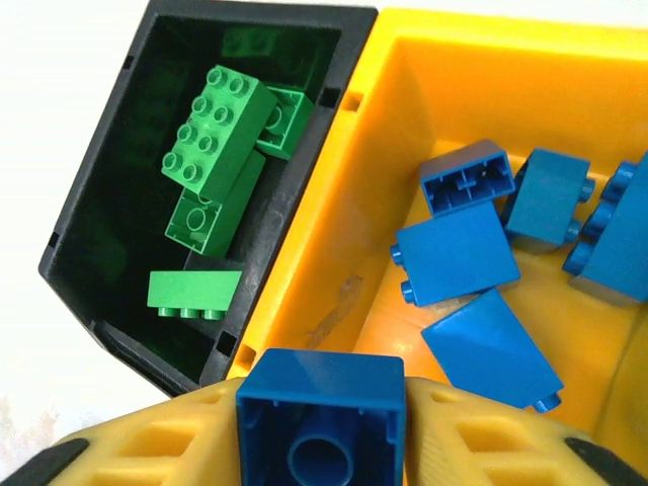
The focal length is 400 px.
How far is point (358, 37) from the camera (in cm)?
13.3
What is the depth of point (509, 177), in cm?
14.3
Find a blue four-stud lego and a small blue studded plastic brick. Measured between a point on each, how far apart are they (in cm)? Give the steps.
Blue four-stud lego: at (609, 267), depth ≈ 12.9 cm
Small blue studded plastic brick: at (453, 255), depth ≈ 14.9 cm
Difference across the image ≈ 4.5 cm
Depth difference = 14.9 − 12.9 = 2.0 cm
Total distance = √(difference across the image² + depth difference²) = √(4.5² + 2.0²) = 4.9 cm
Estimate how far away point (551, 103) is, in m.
0.126
